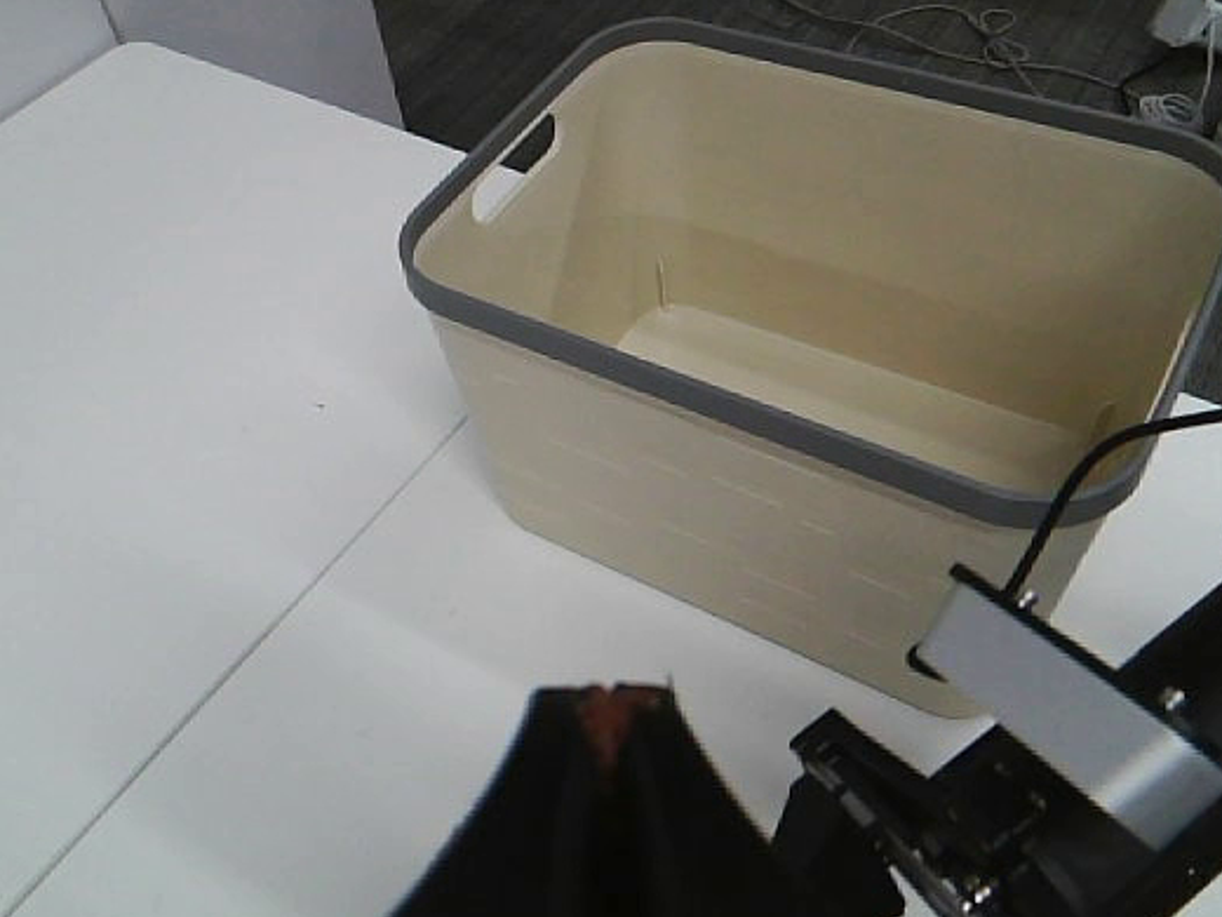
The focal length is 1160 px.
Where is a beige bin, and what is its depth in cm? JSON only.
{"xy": [800, 318], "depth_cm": 77.1}
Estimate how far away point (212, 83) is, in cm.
106.9
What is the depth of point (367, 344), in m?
0.831
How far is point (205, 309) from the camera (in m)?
0.872
